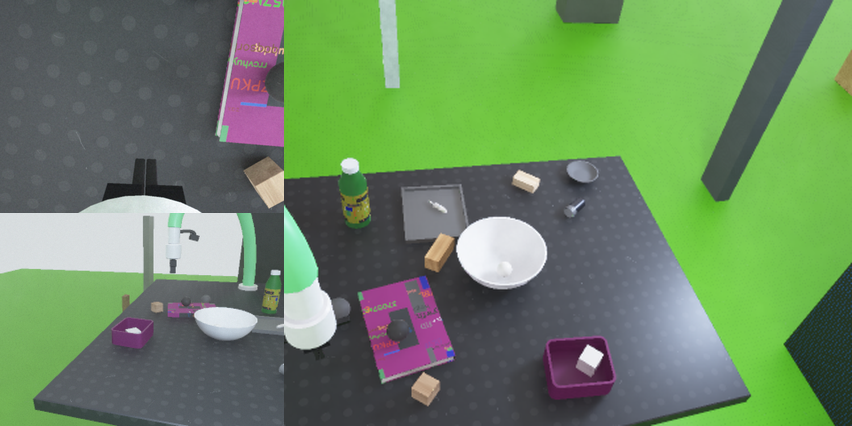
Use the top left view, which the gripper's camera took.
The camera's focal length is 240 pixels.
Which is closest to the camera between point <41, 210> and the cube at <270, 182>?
Should be the cube at <270, 182>.
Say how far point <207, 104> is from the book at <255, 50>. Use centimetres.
That's roughly 7.0 cm.
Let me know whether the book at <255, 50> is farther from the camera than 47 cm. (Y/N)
N
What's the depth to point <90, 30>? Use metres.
Its depth is about 0.239 m.
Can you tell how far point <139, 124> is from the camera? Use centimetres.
26.3 cm or so.
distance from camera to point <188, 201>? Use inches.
11.3 in.
